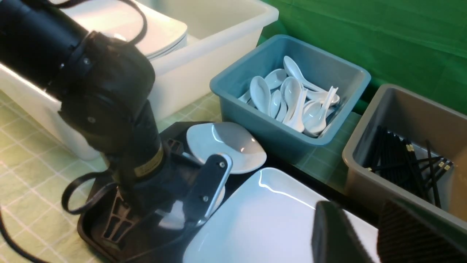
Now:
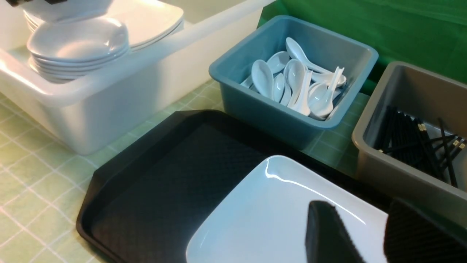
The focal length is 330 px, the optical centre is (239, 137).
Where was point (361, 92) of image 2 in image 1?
[353, 111]
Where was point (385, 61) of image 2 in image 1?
[377, 83]
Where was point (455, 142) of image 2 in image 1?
[441, 164]
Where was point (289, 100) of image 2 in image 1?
[285, 116]
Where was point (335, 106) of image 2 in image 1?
[328, 123]
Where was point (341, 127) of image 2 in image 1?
[333, 144]
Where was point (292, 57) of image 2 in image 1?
[289, 74]
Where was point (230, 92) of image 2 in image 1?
[229, 106]
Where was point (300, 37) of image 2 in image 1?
[297, 56]
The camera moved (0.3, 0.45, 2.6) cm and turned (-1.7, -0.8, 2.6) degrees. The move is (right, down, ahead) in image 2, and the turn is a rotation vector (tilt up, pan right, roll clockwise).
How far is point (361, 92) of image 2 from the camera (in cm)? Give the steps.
In image 1: (353, 111)
Lens distortion: small
Corrected for the turn = (353, 111) rotated by (1.7, 0.8, -2.6) degrees = (357, 96)
Shift in x = 357 − 361 = -4 px, too small to triangulate
Depth ≈ 67.7 cm
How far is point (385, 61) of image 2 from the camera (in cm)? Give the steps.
In image 1: (377, 83)
Lens distortion: small
Corrected for the turn = (377, 83) rotated by (1.7, 0.8, -2.6) degrees = (380, 66)
Shift in x = 380 − 385 = -5 px, too small to triangulate
Depth ≈ 62.3 cm
